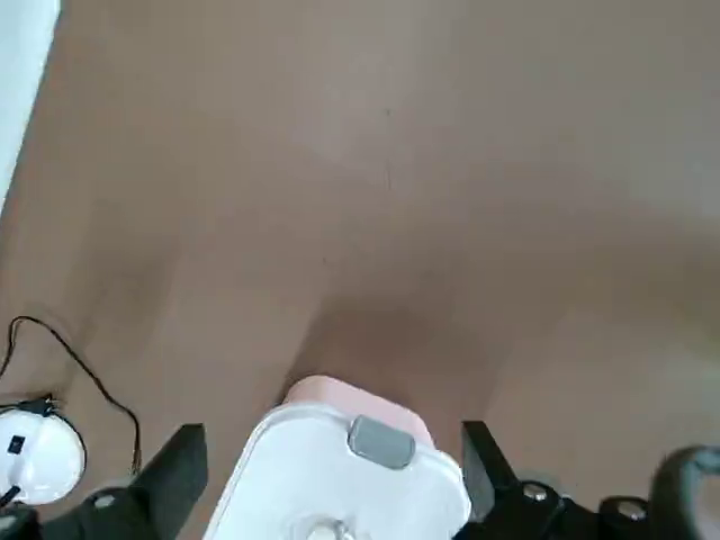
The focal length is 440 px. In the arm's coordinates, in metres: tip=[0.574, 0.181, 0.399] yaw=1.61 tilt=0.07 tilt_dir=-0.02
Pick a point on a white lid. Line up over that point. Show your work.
White lid: pixel (298, 484)
Where the gripper would land: (356, 259)
Gap right in the image ≈ -0.057 m
Gap up in the image ≈ -0.197 m
Image right, in the arm's axes = (cos(yaw), sin(yaw)) = (cos(1.61), sin(1.61)) = (-0.039, 0.999)
Image up, in the arm's axes = (-sin(yaw), cos(yaw)) = (-0.999, -0.039)
Move = gap right * image right + gap up * image up = -0.057 * (-0.039, 0.999) + (-0.197) * (-0.999, -0.039) = (0.199, -0.049) m
Target = tip + move = (0.574, 0.181) + (0.199, -0.049) = (0.773, 0.132) m
Length of the move = sqrt(0.199^2 + (-0.049)^2) = 0.205 m
Lined up before the move (within 0.02 m)? 0.205 >= 0.02, so no
